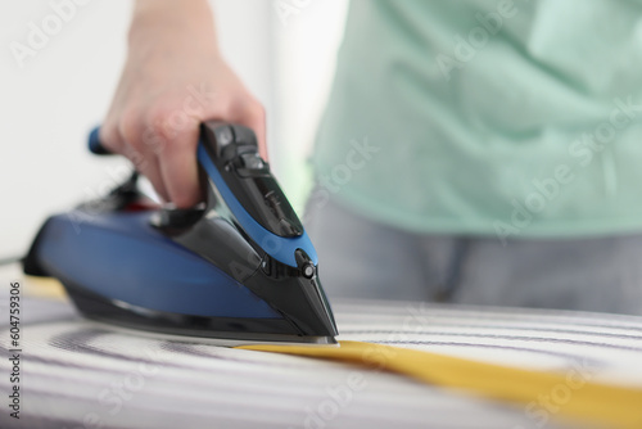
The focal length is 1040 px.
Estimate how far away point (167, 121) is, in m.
0.823
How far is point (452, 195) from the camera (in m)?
1.035
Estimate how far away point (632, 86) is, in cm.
98.1
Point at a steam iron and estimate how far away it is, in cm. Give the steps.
Location: (193, 256)
Edge pixels: (34, 243), (316, 266)
Size in pixels = sqrt((316 - 34)**2 + (266 - 243)**2) = 283 px
Real size ~ 22.0 cm
Distance = focal length * real size / size in pixels = 1040 * 22.0 / 283 = 80.8 cm
